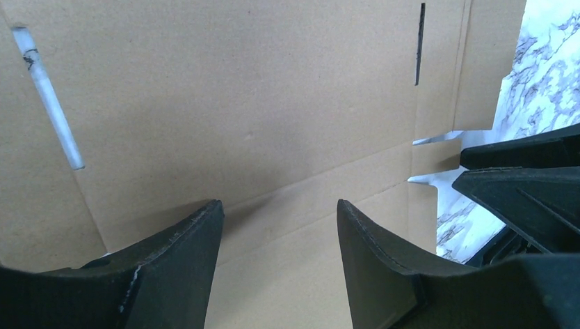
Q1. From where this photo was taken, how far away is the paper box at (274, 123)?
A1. 156 millimetres

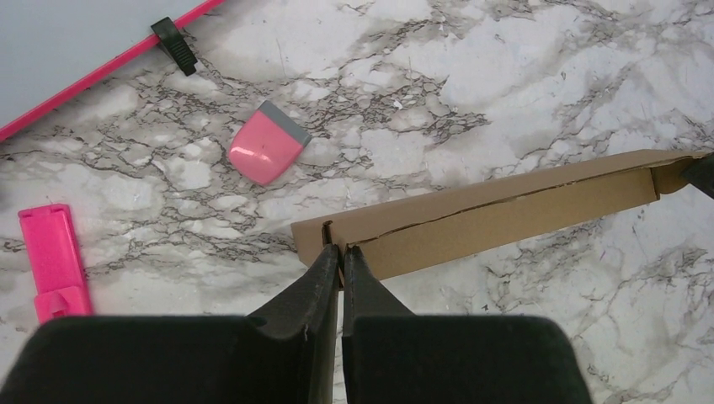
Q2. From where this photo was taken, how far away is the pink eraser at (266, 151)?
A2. 257 millimetres

